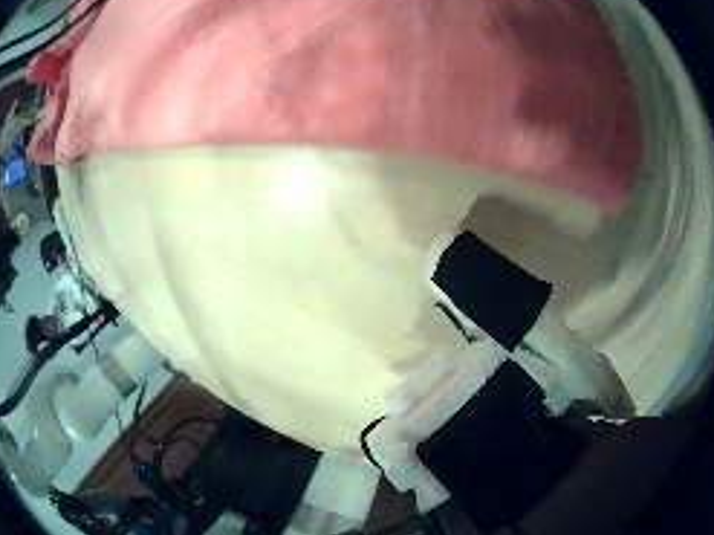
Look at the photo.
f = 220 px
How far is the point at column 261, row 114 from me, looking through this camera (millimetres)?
64 millimetres.
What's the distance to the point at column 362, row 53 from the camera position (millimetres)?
47 millimetres, roughly.
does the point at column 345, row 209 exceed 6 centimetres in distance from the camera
yes
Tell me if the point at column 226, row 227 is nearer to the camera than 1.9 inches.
no
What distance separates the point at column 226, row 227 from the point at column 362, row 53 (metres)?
About 0.094 metres, straight-line.
